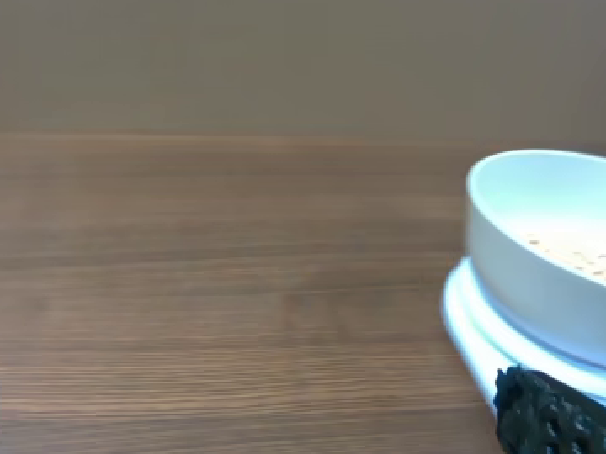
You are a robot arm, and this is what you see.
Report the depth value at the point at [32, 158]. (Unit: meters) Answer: 0.512 m
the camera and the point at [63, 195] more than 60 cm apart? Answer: nope
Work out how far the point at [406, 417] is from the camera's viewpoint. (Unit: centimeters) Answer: 31.0 cm
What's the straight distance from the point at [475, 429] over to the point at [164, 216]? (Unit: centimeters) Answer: 28.0 cm
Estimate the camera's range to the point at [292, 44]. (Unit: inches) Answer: 22.4 in
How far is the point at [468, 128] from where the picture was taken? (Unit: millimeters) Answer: 669 mm
